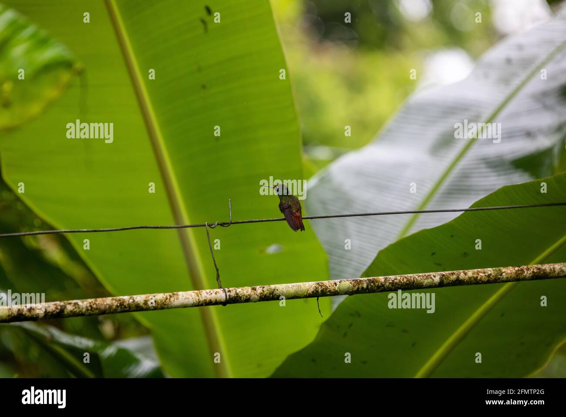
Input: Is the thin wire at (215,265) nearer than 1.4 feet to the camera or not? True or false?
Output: False
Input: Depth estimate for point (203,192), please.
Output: About 4.5 feet
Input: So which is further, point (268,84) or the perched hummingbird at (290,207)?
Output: Point (268,84)
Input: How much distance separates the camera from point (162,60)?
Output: About 4.3 feet
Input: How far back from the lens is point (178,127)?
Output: About 4.4 feet
